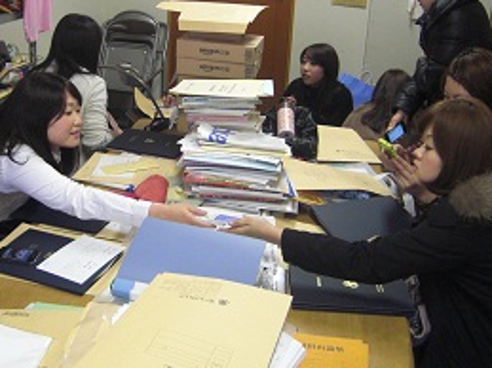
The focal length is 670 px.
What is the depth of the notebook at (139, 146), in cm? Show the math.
Opposite edges: (107, 144), (180, 154)
True size ≈ 29.0 cm
Size in the image = √((180 - 107)² + (154 - 144)²) = 74 px
Depth = focal length × true size / size in the image = 670 × 29.0 / 74 = 262.6 cm
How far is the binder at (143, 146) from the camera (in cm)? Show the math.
Opposite edges: (107, 144), (180, 154)
True size ≈ 29.0 cm
Size in the image = √((180 - 107)² + (154 - 144)²) = 74 px
Depth = focal length × true size / size in the image = 670 × 29.0 / 74 = 262.6 cm
